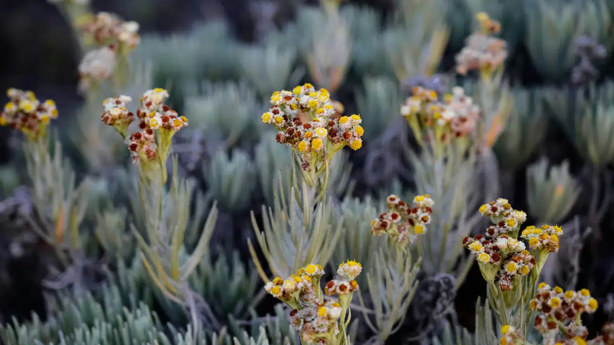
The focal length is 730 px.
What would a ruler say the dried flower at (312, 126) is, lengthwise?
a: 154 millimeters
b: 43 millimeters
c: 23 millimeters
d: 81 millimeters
b: 43 millimeters

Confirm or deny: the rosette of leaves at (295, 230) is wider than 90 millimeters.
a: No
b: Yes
a: No

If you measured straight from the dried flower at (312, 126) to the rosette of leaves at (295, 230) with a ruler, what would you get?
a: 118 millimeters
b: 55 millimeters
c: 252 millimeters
b: 55 millimeters

